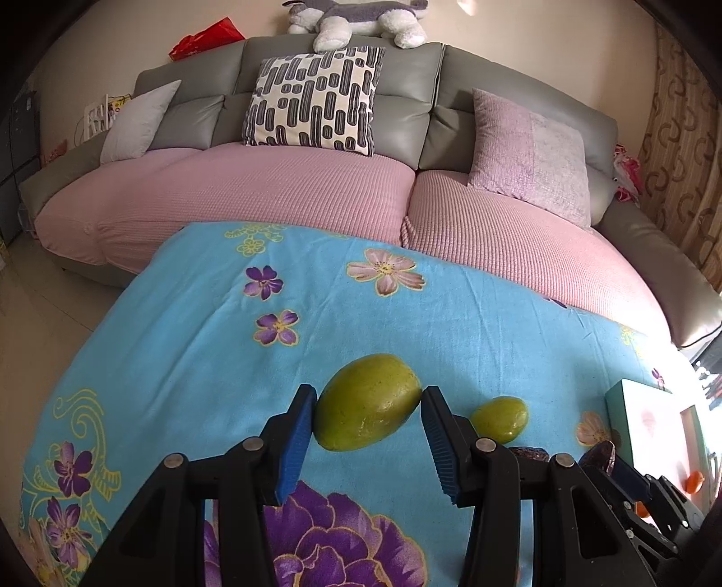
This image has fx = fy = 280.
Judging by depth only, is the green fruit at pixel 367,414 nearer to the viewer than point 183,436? yes
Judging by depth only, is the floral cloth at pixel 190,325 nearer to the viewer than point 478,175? yes
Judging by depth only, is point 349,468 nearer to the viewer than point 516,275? yes
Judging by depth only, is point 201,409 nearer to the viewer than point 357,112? yes
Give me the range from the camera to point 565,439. 194 mm
